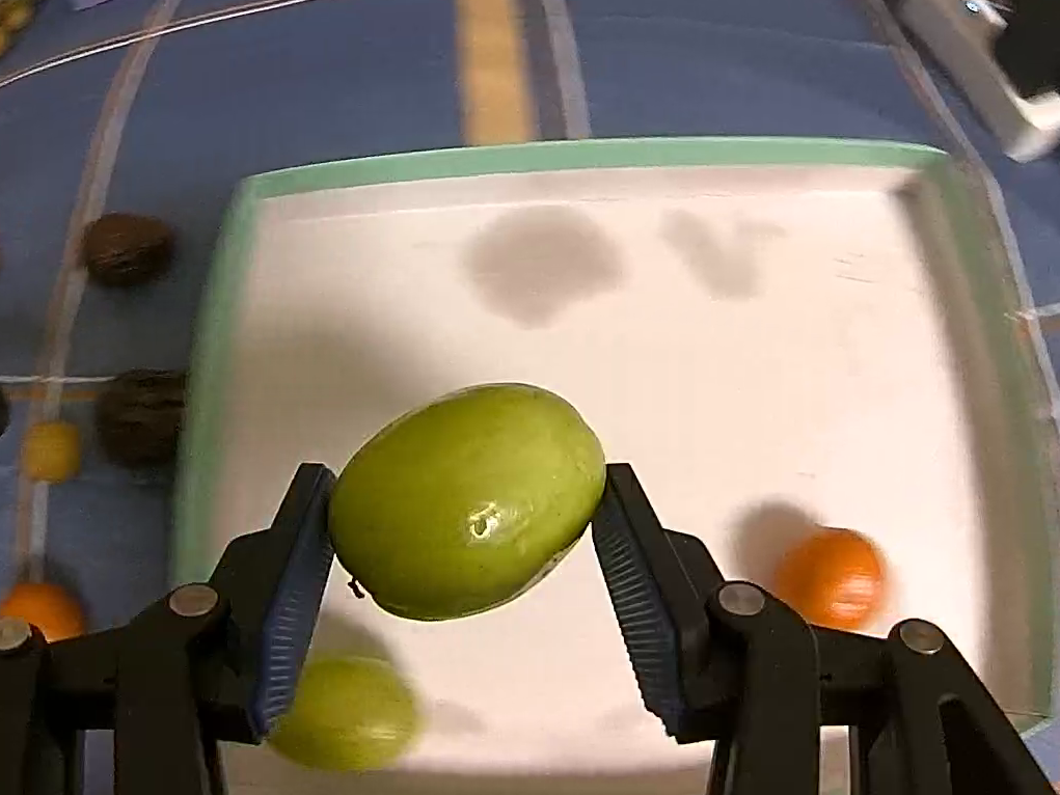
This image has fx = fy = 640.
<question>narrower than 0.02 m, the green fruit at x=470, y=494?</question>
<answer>no</answer>
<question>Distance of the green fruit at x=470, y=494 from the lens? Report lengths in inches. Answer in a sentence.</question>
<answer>In this image, the depth of the green fruit at x=470, y=494 is roughly 3.6 in.</answer>
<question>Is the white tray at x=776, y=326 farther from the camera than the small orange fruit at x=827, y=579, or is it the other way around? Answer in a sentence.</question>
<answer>As for the white tray at x=776, y=326 and the small orange fruit at x=827, y=579, the farther away is the white tray.</answer>
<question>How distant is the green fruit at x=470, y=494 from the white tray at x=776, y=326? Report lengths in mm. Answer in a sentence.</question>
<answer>distance from the white tray at x=776, y=326 to the green fruit at x=470, y=494 is roughly 168 mm</answer>
